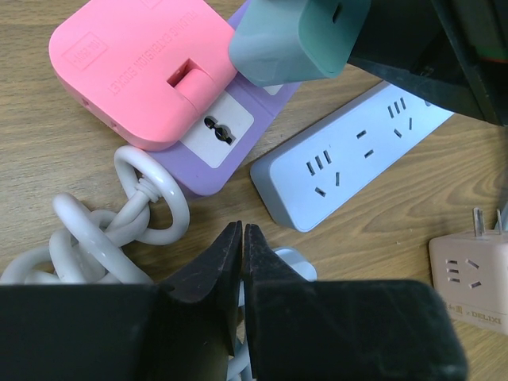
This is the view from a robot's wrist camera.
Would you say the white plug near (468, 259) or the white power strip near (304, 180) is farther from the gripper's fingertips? The white plug.
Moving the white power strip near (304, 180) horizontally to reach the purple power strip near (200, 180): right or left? Left.
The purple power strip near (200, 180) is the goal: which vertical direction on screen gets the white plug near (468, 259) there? Up.
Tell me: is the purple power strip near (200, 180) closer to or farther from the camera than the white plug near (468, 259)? Closer.
